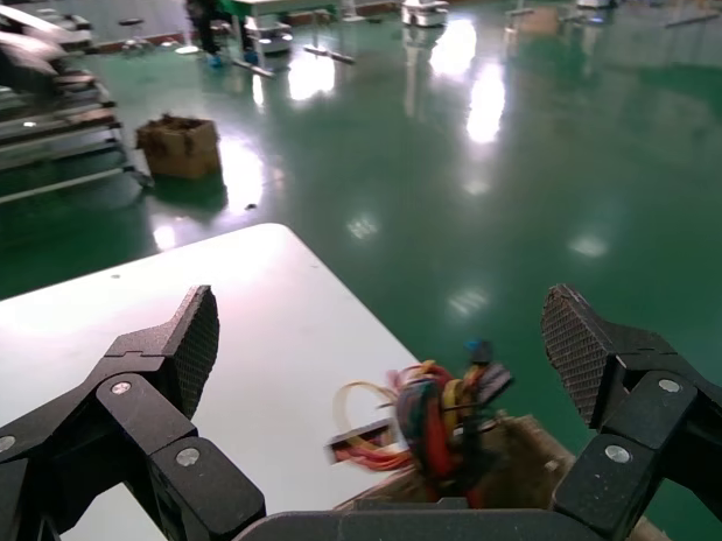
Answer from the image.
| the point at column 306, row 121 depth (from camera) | 341.4cm |
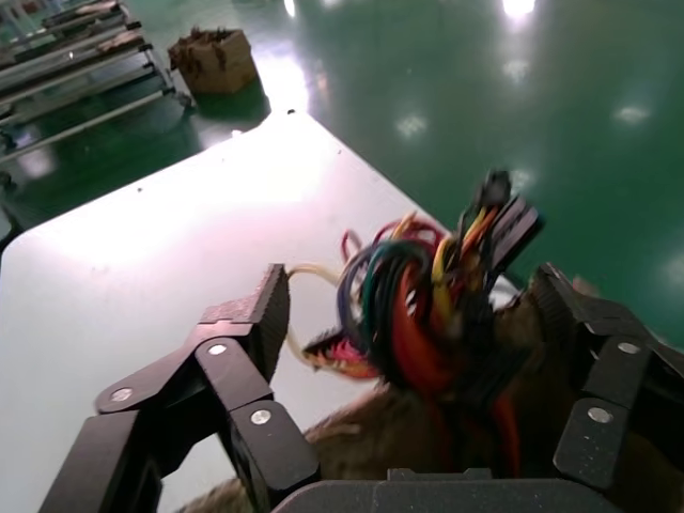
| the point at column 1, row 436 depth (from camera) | 52.8cm |
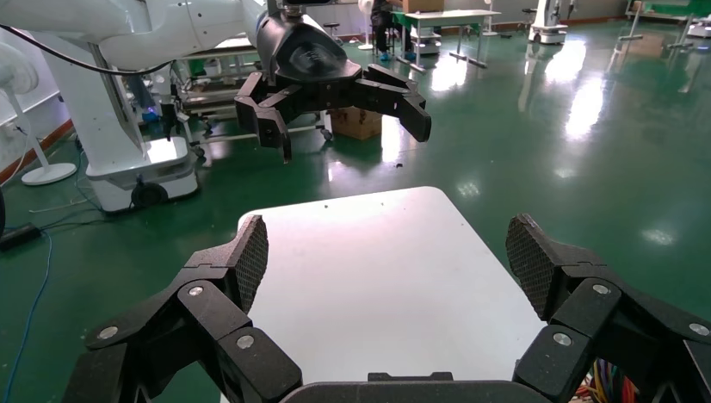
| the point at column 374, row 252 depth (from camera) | 84.6cm |
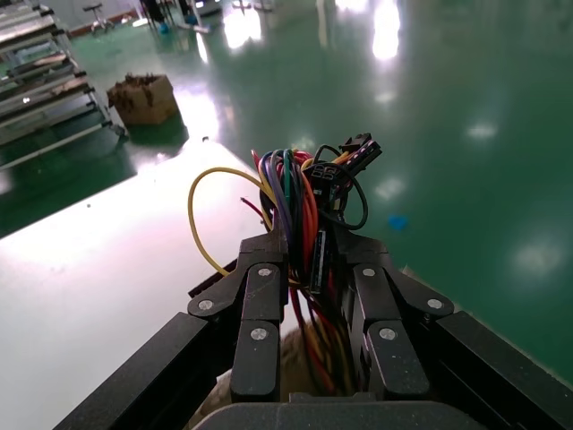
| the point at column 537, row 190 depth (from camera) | 156.6cm |
